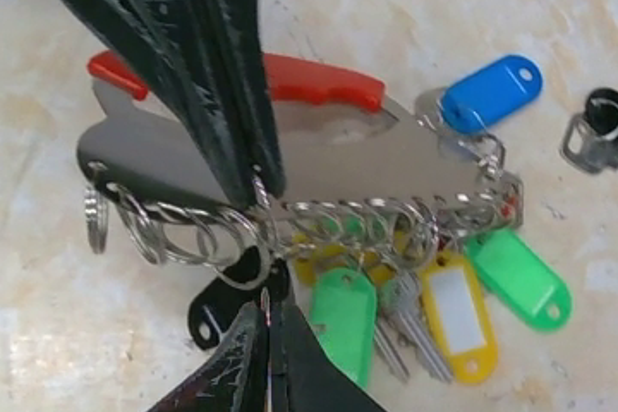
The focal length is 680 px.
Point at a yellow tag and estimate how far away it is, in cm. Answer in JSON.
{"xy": [457, 318], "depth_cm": 24.6}
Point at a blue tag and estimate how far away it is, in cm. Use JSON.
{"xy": [484, 96], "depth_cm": 26.4}
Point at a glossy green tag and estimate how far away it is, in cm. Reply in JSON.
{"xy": [510, 268], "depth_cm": 25.2}
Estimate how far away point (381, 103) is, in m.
0.250
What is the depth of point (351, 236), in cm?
19.5
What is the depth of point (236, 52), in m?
0.141
